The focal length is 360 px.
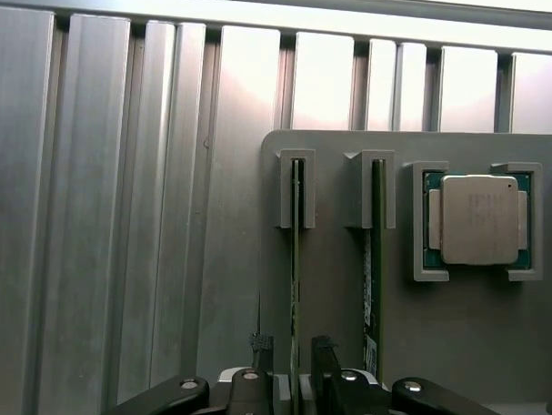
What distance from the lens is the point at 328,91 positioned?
0.626 ft

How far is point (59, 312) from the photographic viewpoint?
182 millimetres

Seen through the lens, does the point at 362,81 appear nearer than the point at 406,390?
No

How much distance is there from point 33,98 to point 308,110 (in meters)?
0.144

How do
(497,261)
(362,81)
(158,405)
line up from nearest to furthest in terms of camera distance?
(158,405) → (497,261) → (362,81)

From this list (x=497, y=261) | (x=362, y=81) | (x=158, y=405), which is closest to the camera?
(x=158, y=405)

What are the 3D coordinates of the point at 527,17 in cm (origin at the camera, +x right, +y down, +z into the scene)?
(14.0, -10.6, 19.9)

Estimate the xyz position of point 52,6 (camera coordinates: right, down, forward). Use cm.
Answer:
(-11.8, -10.5, 18.7)

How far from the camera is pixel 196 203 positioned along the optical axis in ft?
0.614

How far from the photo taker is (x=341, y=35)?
193mm

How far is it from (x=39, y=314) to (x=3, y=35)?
0.478 feet

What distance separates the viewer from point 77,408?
0.592 feet

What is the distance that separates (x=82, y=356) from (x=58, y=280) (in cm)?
4.1

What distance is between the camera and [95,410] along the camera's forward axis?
0.181 metres

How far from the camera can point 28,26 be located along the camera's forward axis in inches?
7.31

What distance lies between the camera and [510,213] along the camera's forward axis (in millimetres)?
171

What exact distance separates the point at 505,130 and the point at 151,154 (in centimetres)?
19.3

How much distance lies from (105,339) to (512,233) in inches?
8.26

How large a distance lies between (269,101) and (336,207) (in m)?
0.066

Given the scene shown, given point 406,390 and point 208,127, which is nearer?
point 406,390

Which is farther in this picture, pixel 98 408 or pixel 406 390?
pixel 98 408

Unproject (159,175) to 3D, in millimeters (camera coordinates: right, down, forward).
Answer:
(-61, -17, 187)

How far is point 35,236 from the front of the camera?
18.2cm
